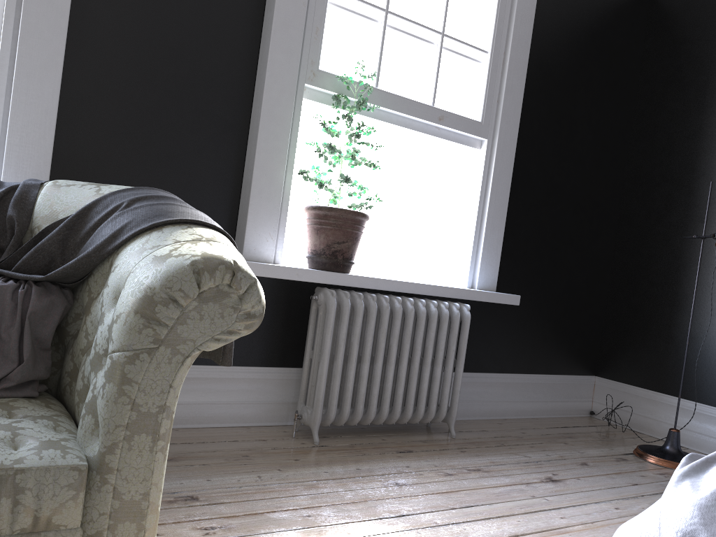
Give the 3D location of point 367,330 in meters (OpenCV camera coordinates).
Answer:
(0.05, 0.27, 3.40)

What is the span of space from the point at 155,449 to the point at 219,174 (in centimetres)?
201

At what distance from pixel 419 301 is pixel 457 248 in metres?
0.88

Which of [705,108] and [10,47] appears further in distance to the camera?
[705,108]

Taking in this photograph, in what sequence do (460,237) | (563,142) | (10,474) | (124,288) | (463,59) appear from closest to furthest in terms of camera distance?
1. (10,474)
2. (124,288)
3. (463,59)
4. (460,237)
5. (563,142)

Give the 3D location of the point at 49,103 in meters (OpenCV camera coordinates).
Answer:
(-1.34, -0.77, 2.68)

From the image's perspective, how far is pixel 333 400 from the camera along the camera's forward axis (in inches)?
130

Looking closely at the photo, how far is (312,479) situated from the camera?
108 inches

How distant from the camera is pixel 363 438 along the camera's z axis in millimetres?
3510

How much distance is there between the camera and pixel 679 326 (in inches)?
179

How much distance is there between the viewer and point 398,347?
11.9 ft

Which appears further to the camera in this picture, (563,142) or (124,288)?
(563,142)

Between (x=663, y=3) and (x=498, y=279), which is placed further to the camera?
(x=663, y=3)

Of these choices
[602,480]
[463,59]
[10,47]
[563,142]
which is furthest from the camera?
[563,142]

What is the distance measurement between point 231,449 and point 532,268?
8.63 feet

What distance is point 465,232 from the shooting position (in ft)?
13.7

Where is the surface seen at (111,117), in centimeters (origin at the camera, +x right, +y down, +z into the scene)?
(-117, -78, 295)

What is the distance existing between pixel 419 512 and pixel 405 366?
3.64 feet

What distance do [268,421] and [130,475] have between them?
6.66ft

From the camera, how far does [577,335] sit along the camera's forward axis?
194 inches

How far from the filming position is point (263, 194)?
3.25 m

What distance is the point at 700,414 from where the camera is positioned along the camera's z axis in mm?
4338

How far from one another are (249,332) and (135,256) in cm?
40
